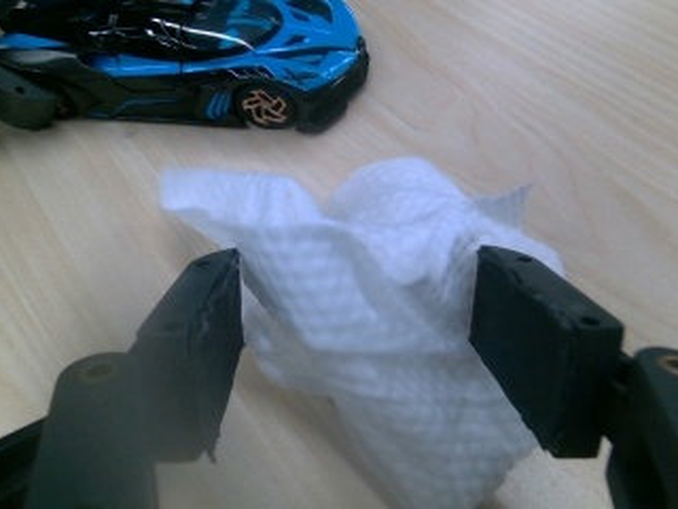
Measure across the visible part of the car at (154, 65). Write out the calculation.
Real size ≈ 13.5 cm
Endpoints: (1, 65), (367, 65)
Apparent size = 367 − 1 = 366 px
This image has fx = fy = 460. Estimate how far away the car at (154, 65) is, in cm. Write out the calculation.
Distance from the camera = focal length × real size ÷ apparent size = 460 × 13.5 ÷ 366 = 17.0 cm
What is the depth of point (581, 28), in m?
0.188
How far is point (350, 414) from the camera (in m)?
0.092
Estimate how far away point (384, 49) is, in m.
0.192
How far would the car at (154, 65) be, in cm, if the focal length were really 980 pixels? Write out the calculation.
Distance from the camera = focal length × real size ÷ apparent size = 980 × 13.5 ÷ 366 = 36.1 cm
